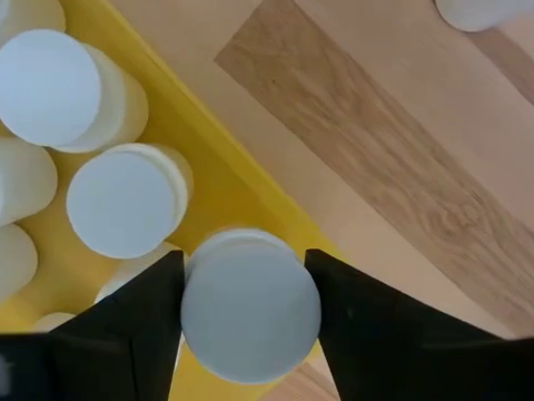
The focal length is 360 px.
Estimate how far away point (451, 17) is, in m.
0.17
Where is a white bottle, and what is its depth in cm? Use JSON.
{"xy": [248, 303], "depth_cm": 9.0}
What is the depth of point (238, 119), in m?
0.18
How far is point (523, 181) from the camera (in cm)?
18.5
